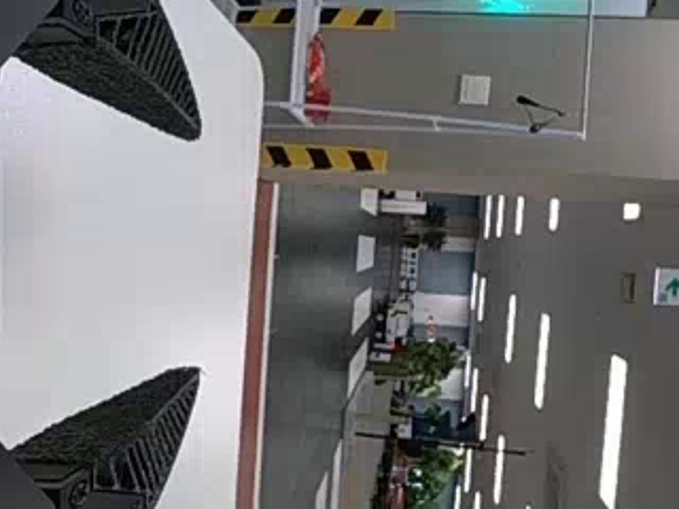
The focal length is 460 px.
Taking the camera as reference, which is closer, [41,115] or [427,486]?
[41,115]

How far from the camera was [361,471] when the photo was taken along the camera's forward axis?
7803mm

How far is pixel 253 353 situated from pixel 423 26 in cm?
202.1

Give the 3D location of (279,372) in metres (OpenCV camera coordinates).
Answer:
(-0.433, 0.861, 3.419)

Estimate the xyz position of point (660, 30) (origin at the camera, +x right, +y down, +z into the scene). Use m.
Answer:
(1.331, -0.931, 1.768)

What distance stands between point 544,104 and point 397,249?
9.51m

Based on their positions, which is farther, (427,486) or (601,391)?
(427,486)

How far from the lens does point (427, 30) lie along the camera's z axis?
6.433ft

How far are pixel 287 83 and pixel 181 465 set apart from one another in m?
1.89

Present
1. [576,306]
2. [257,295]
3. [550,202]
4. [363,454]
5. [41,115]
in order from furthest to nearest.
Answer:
[363,454]
[550,202]
[576,306]
[257,295]
[41,115]

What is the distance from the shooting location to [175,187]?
389 millimetres

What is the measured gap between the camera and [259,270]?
286.1 cm

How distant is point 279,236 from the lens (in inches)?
127.17

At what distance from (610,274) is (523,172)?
2.73 metres

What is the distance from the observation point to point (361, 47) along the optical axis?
2.02 metres

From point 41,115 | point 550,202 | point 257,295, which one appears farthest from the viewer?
point 550,202

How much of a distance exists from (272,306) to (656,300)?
2435 millimetres

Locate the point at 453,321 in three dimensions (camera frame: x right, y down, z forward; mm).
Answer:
(2782, 1631, 11033)

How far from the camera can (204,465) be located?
1.558 ft

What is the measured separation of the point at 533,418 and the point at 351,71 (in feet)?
19.32

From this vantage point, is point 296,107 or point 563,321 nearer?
point 296,107

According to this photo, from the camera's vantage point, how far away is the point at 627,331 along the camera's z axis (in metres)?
3.54

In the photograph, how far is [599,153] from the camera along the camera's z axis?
1814 mm
